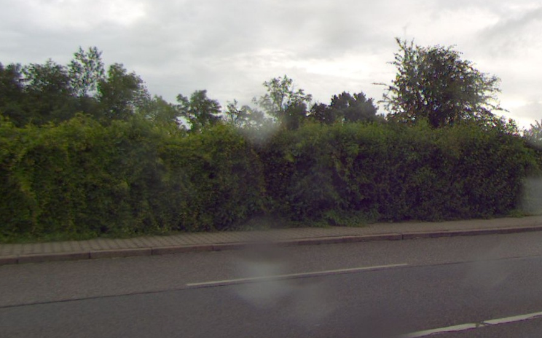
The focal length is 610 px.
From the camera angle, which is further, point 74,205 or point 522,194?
point 522,194

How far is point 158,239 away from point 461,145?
27.4 feet

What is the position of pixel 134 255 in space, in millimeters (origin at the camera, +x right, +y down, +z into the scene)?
(-2123, 1329, 10395)

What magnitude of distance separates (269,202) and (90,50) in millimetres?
67147

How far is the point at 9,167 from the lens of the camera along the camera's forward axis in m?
11.9

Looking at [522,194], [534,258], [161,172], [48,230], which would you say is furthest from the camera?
[522,194]

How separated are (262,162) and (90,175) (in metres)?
3.42

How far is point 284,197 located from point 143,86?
214 ft

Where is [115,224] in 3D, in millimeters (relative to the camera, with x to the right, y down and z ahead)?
(-2868, 1004, 12382)

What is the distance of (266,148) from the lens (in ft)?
45.0

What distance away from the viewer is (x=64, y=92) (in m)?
77.2

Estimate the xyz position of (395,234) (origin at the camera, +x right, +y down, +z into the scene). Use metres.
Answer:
(2.56, 1.30, 12.23)

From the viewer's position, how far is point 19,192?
11758mm

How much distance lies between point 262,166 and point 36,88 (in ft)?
220

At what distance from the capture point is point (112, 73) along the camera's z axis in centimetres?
7488

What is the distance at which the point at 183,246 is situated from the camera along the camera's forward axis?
35.4 ft

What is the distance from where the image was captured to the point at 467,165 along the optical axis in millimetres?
15565

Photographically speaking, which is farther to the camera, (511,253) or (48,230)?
(48,230)

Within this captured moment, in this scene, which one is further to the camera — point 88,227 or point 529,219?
point 529,219

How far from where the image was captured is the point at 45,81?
73729 mm

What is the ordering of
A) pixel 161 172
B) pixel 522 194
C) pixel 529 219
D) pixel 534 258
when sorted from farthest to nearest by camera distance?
1. pixel 522 194
2. pixel 529 219
3. pixel 161 172
4. pixel 534 258

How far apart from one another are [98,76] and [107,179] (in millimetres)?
63853

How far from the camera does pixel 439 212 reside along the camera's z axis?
48.8 feet
